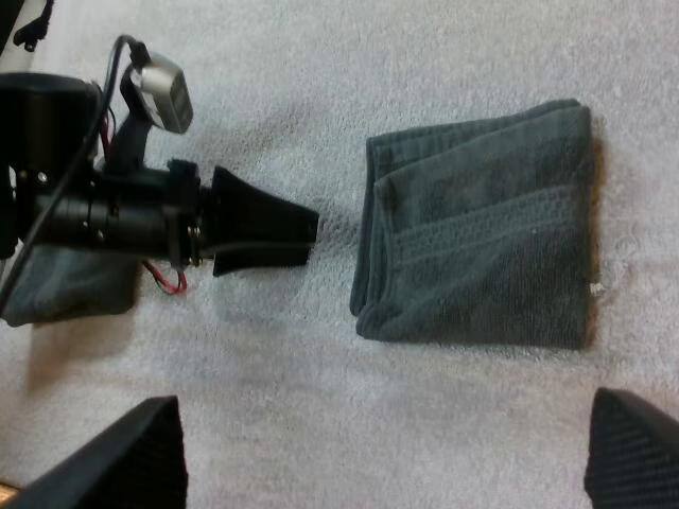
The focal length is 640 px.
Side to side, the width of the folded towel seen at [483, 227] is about 15 centimetres.
